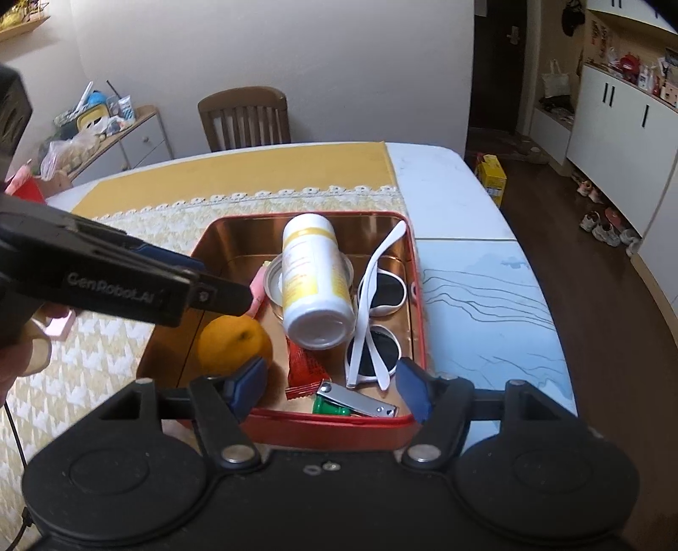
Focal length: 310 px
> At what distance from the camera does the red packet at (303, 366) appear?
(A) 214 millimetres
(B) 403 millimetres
(A) 214 millimetres
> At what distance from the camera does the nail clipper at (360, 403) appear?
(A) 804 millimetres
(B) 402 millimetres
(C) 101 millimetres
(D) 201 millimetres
(D) 201 millimetres
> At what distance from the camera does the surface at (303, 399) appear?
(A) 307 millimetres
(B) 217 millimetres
(B) 217 millimetres
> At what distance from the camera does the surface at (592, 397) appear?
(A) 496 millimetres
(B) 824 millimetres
(B) 824 millimetres
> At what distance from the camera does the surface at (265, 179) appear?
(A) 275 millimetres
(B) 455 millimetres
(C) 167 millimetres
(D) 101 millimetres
(B) 455 millimetres
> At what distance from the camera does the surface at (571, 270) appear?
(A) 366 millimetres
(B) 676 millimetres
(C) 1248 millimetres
(C) 1248 millimetres
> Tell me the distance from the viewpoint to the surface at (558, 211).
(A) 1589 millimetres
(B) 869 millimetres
(A) 1589 millimetres
